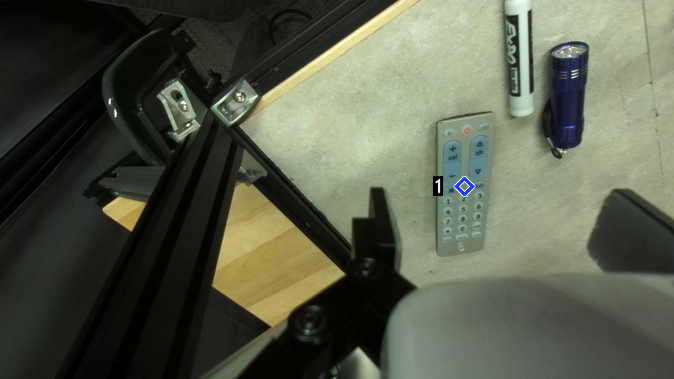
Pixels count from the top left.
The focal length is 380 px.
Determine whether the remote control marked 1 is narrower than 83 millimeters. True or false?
True.
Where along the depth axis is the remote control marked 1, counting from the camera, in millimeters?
The camera is 337 millimeters from the remote control marked 1.
